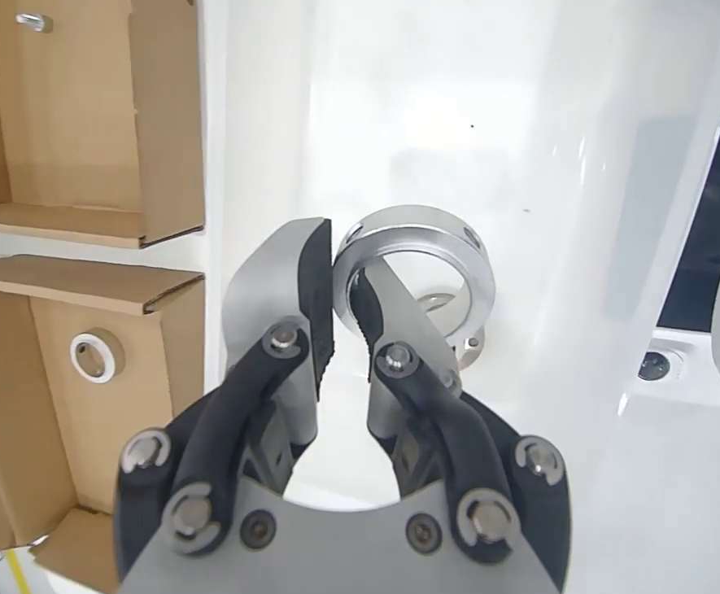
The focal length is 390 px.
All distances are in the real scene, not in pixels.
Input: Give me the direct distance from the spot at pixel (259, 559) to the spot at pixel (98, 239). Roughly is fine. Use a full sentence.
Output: As the crow flies, the spot at pixel (259, 559) to the spot at pixel (98, 239) is 24 cm.
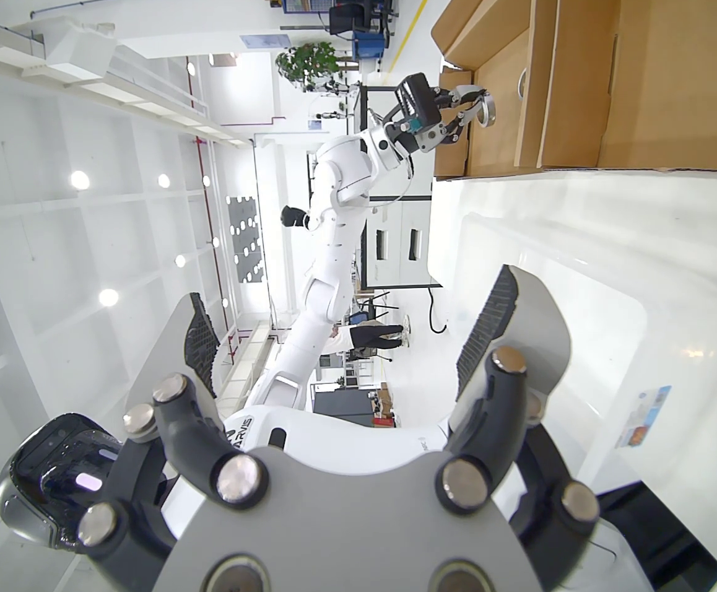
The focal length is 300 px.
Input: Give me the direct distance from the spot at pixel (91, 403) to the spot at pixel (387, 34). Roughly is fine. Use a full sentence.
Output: As the crow flies, the spot at pixel (91, 403) to the spot at pixel (387, 34) is 611 cm.
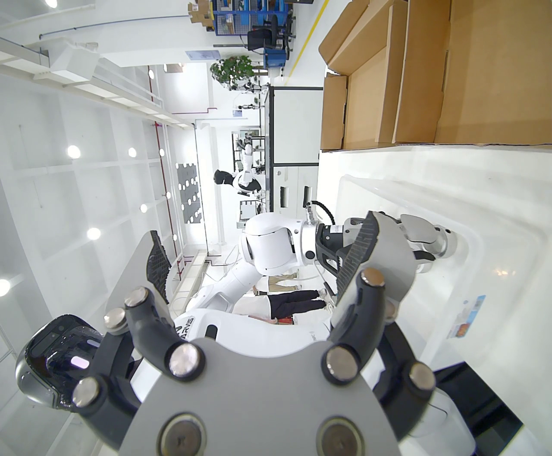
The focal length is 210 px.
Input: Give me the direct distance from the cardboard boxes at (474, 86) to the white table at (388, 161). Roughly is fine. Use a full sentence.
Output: As the crow flies, the cardboard boxes at (474, 86) to the white table at (388, 161) is 20 cm.
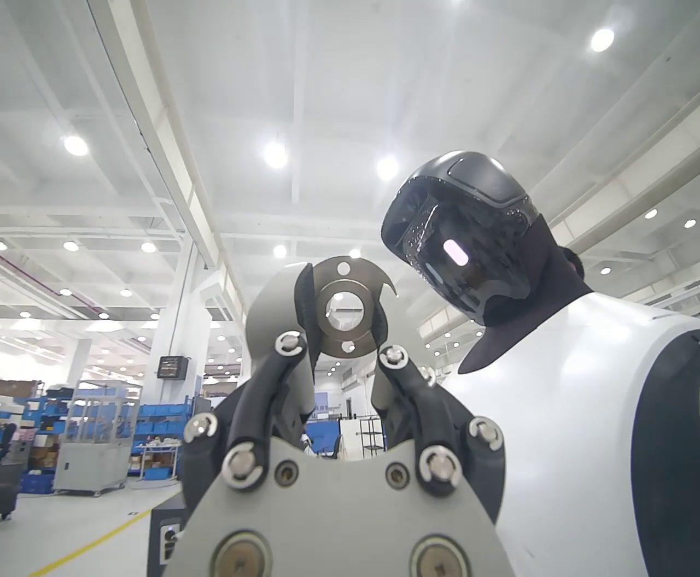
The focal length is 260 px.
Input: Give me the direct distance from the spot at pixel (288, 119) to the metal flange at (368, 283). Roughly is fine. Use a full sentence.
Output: As the crow flies, the spot at pixel (288, 119) to the metal flange at (368, 283) is 474 cm.
